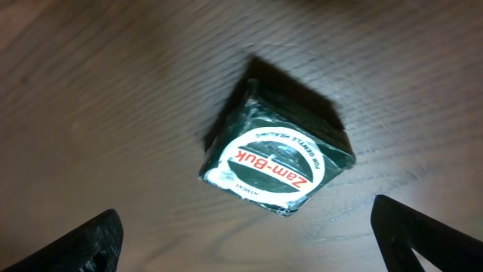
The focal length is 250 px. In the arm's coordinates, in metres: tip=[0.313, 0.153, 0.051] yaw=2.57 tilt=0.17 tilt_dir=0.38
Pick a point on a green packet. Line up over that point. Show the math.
Green packet: pixel (279, 152)
Spot straight below the gripper: (247, 161)
Offset right in the image ≈ 0.016 m
Offset up in the image ≈ 0.007 m
Image right, in the arm's axes = (cos(yaw), sin(yaw)) = (cos(2.57), sin(2.57)) = (-0.841, 0.541)
Image up, in the arm's axes = (-sin(yaw), cos(yaw)) = (-0.541, -0.841)
Move = offset right · image right + offset up · image up = 0.016 · (-0.841, 0.541) + 0.007 · (-0.541, -0.841) = (-0.017, 0.003) m
Target = tip + move = (0.313, 0.153) + (-0.017, 0.003) = (0.296, 0.156) m
Distance to move = √((-0.017)² + 0.003²) = 0.017 m
Lined up before moving (within 0.02 m)? 0.017 < 0.02, so yes
